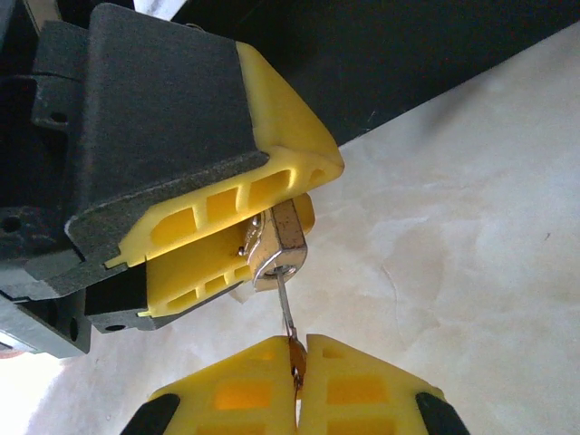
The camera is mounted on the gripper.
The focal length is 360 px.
Which object has the greater depth, pixel x=77, y=272 or pixel x=547, y=140?
Pixel x=547, y=140

Let me know the depth of the padlock at x=278, y=243.
9.0 cm

How far apart, point to point, are the padlock at x=278, y=243 and pixel x=547, y=140?
8.4 cm

Camera-to-pixel x=232, y=207 range?
8.3 cm

From the camera, how far is pixel x=271, y=285?
10.5 cm

Checking: how far is pixel x=168, y=111 from my camera right now?
7.0 cm

For my depth test, please say which of pixel x=265, y=358 and pixel x=69, y=422 is the farther object.
Pixel x=69, y=422

For the log: distance between pixel x=265, y=358 and pixel x=69, y=422?
26.9 cm

